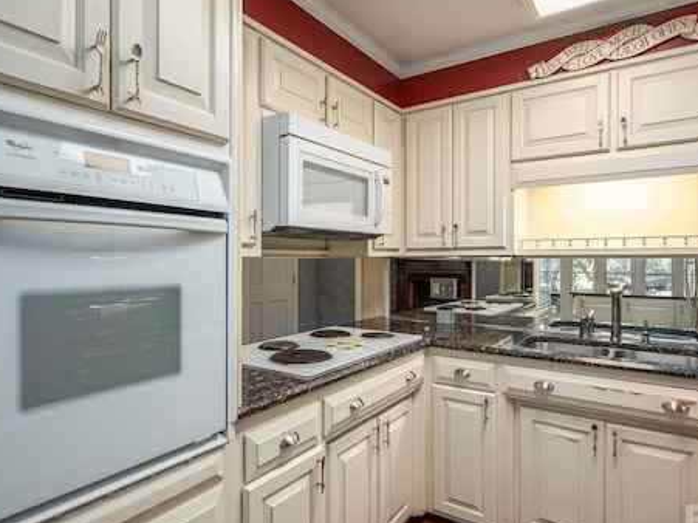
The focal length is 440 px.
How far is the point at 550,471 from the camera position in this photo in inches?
74.2

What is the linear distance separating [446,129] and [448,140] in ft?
0.21

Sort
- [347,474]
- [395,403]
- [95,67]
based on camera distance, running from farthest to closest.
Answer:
[395,403] → [347,474] → [95,67]

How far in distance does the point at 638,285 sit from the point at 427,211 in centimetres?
113

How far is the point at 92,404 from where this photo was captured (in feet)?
2.77

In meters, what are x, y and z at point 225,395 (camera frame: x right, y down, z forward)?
(-0.32, 0.35, 1.13)

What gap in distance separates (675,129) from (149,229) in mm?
2170

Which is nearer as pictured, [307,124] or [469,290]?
[307,124]

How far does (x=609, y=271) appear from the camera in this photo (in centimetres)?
224

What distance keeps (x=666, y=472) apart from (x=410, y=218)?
1663mm

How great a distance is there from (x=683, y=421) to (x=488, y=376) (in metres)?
0.71

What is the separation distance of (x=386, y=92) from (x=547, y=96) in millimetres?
867

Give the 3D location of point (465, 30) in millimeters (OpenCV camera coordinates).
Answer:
(596, -1188, 2268)

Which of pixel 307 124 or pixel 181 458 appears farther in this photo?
pixel 307 124

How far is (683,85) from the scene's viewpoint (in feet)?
6.30

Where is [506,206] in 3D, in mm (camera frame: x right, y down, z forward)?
(835, -290, 2324)

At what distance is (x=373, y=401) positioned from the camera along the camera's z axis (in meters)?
1.74

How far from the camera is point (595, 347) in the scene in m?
2.13

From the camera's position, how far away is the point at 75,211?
0.80m

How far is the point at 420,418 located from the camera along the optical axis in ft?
6.91

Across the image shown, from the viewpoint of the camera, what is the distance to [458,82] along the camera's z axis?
2.51 m

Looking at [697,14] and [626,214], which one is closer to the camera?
[697,14]

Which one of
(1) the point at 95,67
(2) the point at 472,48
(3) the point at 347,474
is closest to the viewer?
(1) the point at 95,67
